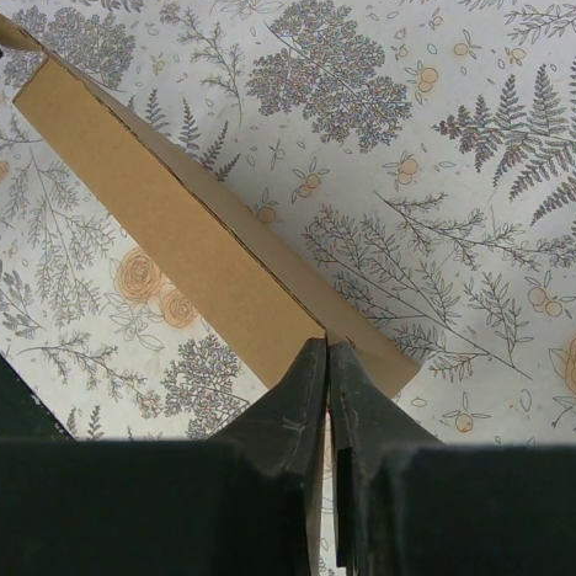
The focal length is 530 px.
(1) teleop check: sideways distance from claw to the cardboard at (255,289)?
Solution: For the cardboard at (255,289): 2.5 cm left.
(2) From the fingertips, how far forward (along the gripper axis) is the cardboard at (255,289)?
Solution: About 3.5 cm, forward only.
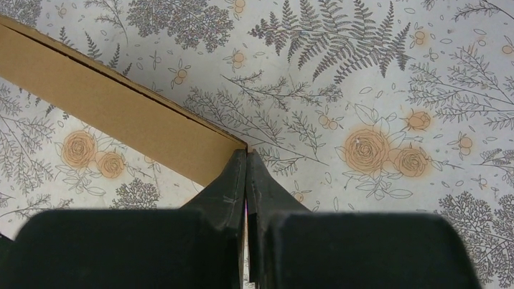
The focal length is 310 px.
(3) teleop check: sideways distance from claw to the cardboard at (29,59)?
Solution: For the cardboard at (29,59): 13.6 cm left.
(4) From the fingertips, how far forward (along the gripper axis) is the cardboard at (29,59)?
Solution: About 7.0 cm, forward only.
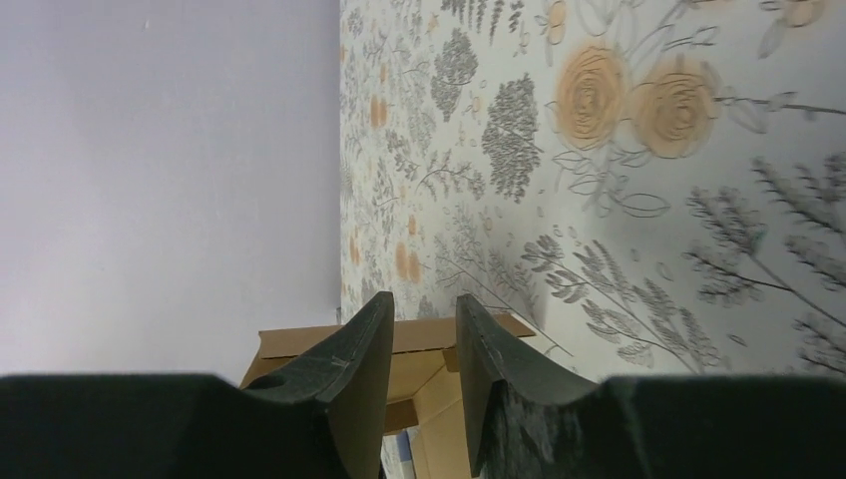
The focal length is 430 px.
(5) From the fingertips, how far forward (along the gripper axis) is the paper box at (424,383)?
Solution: About 6.8 cm, forward only.
